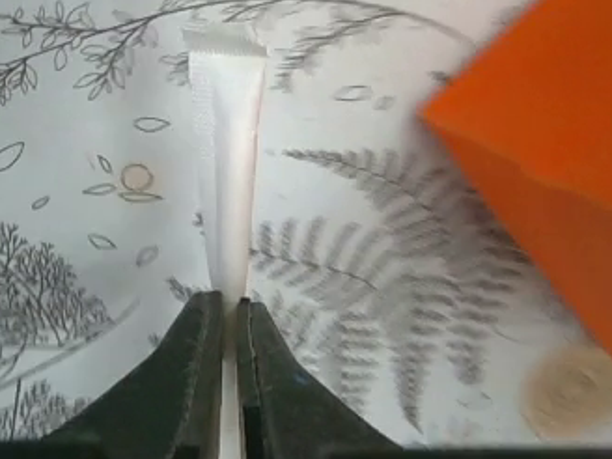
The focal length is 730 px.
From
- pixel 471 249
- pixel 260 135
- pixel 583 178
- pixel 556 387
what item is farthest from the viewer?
pixel 556 387

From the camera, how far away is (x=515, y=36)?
18.7 cm

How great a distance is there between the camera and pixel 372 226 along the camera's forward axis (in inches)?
8.03

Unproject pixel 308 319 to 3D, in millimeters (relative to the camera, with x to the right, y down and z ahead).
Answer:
(0, 26, 210)

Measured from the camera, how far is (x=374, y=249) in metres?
0.21

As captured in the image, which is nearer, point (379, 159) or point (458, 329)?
point (379, 159)

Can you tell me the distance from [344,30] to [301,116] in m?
0.02

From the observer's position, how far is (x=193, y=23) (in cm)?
17.1

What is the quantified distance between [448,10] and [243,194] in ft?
0.27

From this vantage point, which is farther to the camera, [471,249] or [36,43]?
[471,249]

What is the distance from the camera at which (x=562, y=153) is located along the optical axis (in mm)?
144

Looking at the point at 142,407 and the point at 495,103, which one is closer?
the point at 142,407

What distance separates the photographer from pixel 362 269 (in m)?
0.21

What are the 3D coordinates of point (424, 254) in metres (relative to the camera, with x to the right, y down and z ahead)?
(0.033, 0.007, 0.212)

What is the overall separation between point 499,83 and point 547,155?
0.04 meters

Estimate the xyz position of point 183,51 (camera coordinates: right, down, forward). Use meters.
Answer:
(-0.029, -0.042, 0.173)

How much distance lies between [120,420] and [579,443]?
0.21 meters

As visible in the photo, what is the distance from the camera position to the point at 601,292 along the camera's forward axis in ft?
0.52

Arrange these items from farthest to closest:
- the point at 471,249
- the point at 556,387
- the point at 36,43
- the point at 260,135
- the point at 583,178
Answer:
1. the point at 556,387
2. the point at 471,249
3. the point at 260,135
4. the point at 36,43
5. the point at 583,178

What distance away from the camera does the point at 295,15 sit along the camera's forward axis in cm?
17.7

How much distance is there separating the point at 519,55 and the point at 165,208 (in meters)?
0.09

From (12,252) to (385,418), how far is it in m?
0.12

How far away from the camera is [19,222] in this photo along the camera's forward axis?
17.7 cm
